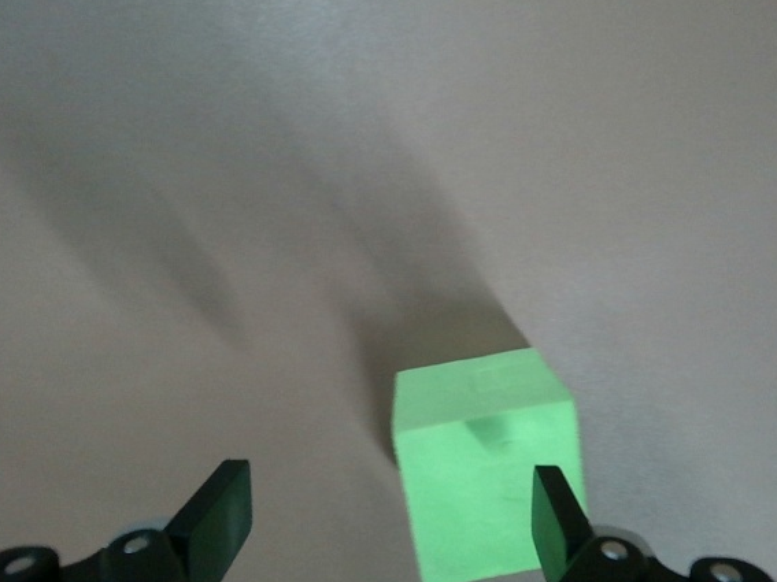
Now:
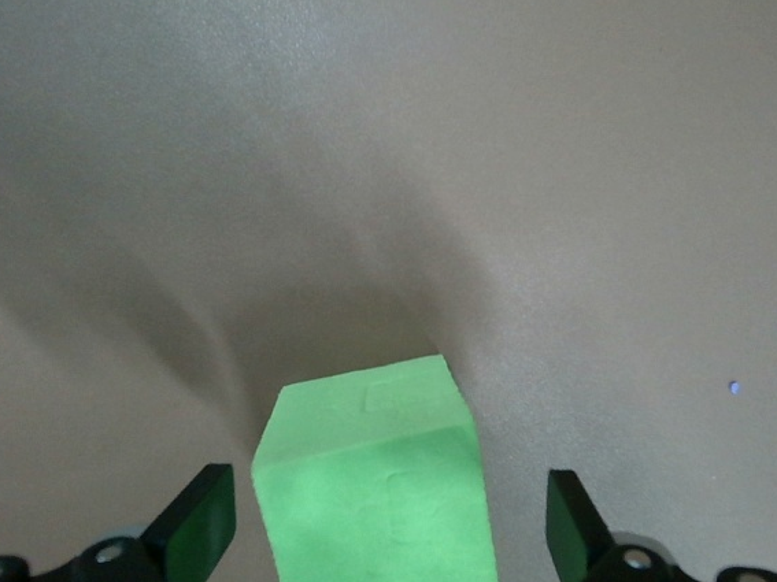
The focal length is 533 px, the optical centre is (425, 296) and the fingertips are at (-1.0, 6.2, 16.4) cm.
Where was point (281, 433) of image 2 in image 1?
[410, 406]
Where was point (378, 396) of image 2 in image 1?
[485, 380]
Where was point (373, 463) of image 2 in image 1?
[490, 432]
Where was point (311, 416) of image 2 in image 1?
[432, 395]
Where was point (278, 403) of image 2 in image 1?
[399, 384]
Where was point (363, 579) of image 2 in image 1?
[479, 528]
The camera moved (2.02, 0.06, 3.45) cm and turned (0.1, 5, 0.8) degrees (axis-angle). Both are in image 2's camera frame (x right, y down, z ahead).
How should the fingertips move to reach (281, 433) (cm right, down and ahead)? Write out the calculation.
Match in image 1: (410, 406)
Lens distortion: small
With the camera's turn undone = (410, 406) rotated by (-0.1, -5, -0.8) degrees = (365, 408)
Disparity in x = 365 − 281 = 84 px
Pixels from centre = 365 − 425 = -60 px
Depth = (focal length × move right − pixels from centre × move ahead) ÷ disparity = (533 × 2.02 − (-60) × 3.45) ÷ 84 = (1076.66 − (-207)) ÷ 84 = 1283.66 ÷ 84 = 15.3 cm
Right of the camera = (x − centre x) × depth ÷ focal length = (281 − 425) × 15.3 ÷ 533 = -4.1 cm
Down from the camera = (y − centre y) × depth ÷ focal length = (433 − 296) × 15.3 ÷ 533 = 3.9 cm
Offset = (right, down, depth) − fingertips = (-4.1, 3.9, 15.3) − (-1.0, 6.2, 16.4) = (-3.1, -2.3, -1.1) cm
Between the fingers? no
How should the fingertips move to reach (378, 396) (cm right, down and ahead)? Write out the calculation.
Match in image 1: (485, 380)
Lens distortion: small
With the camera's turn undone = (485, 380) rotated by (-0.1, -5, -0.8) degrees = (439, 380)
Disparity in x = 439 − 378 = 61 px
Pixels from centre = 439 − 425 = 14 px
Depth = (focal length × move right − pixels from centre × move ahead) ÷ disparity = (533 × 2.02 − 14 × 3.45) ÷ 61 = (1076.66 − 48.3) ÷ 61 = 1028.36 ÷ 61 = 16.9 cm
Right of the camera = (x − centre x) × depth ÷ focal length = (378 − 425) × 16.9 ÷ 533 = -1.5 cm
Down from the camera = (y − centre y) × depth ÷ focal length = (396 − 296) × 16.9 ÷ 533 = 3.2 cm
Offset = (right, down, depth) − fingertips = (-1.5, 3.2, 16.9) − (-1.0, 6.2, 16.4) = (-0.5, -3.0, 0.5) cm
Between the fingers? no
